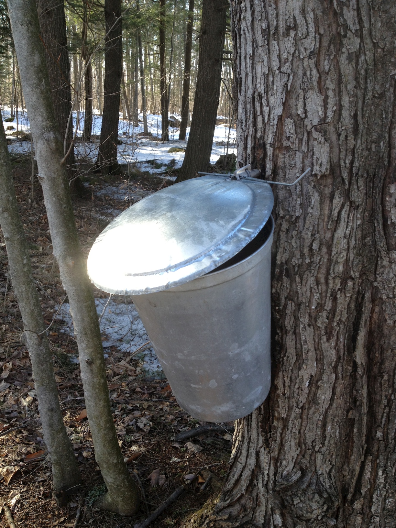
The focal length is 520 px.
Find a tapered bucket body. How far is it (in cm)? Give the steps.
Location: (216, 334)
Endpoints: (199, 418), (270, 217)
Apparent size = sqrt((270 - 199)^2 + (418 - 217)^2) = 213 px
Real size ≈ 35.0 cm
Depth = focal length * real size / apparent size = 520 * 35.0 / 213 = 85.4 cm
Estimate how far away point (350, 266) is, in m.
0.915
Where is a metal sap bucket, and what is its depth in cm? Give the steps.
Location: (199, 287)
Endpoints: (176, 183), (229, 420)
Apparent size = sqrt((229 - 176)^2 + (420 - 183)^2) = 243 px
Real size ≈ 39.1 cm
Depth = focal length * real size / apparent size = 520 * 39.1 / 243 = 83.7 cm
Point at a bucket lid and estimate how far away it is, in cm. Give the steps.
Location: (178, 234)
Endpoints: (89, 275), (271, 192)
Apparent size = sqrt((271 - 89)^2 + (275 - 192)^2) = 200 px
Real size ≈ 31.6 cm
Depth = focal length * real size / apparent size = 520 * 31.6 / 200 = 82.2 cm
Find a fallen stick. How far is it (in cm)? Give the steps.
Location: (202, 431)
Endpoints: (175, 436), (233, 426)
Apparent size = sqrt((233 - 175)^2 + (436 - 426)^2) = 59 px
Real size ≈ 16.3 cm
Depth = focal length * real size / apparent size = 520 * 16.3 / 59 = 143.7 cm
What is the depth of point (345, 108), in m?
0.871
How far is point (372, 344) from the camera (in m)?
0.945
